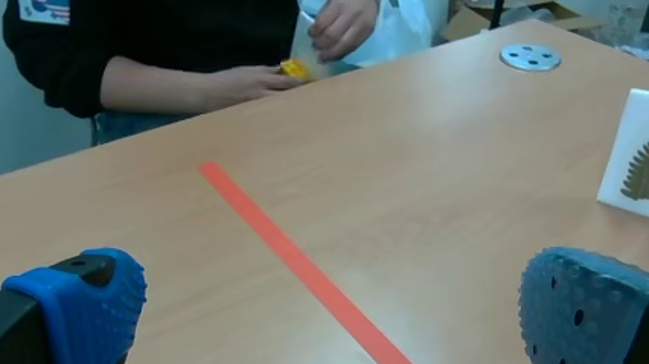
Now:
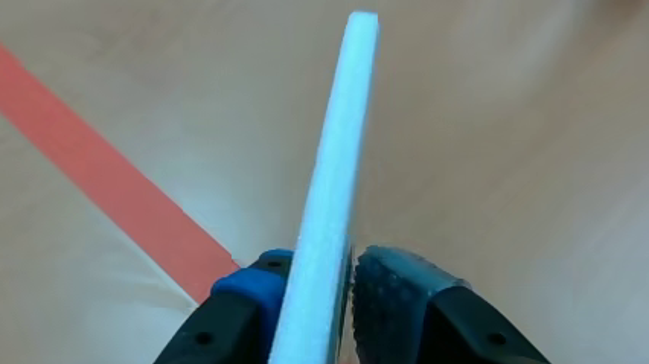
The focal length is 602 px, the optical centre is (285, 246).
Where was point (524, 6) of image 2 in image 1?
[603, 246]
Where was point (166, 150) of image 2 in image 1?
[387, 314]
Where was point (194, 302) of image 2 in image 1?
out of view
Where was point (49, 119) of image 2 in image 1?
[331, 294]
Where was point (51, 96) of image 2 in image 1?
[331, 283]
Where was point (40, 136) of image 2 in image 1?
[327, 302]
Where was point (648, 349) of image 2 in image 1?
out of view
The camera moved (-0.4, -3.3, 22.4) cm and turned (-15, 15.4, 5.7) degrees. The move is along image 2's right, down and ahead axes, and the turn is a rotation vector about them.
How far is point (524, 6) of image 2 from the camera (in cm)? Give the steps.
Same point in image 1: (603, 246)
Lens distortion: small
Without the rotation = (603, 246) rotated by (15, -15.4, -5.7) degrees = (416, 69)
Parallax in x = 416 - 524 = -108 px
Pixels from centre = 416 - 285 = 131 px
Depth = (focal length × move right - pixels from centre × move ahead) / parallax = (602 × (-0.4) - 131 × 22.4) / (-108) = (-240.8 - 2934.4) / (-108) = -3175.2 / (-108) = 29.4 cm
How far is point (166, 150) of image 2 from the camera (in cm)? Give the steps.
Same point in image 1: (387, 314)
Lens distortion: small
Without the rotation = (387, 314) rotated by (15, -15.4, -5.7) degrees = (222, 152)
Parallax in x = 222 - 166 = 56 px
Pixels from centre = 222 - 285 = -63 px
Depth = (focal length × move right - pixels from centre × move ahead) / parallax = (602 × (-0.4) - (-63) × 22.4) / 56 = (-240.8 - (-1411.2)) / 56 = 1170.4 / 56 = 20.9 cm
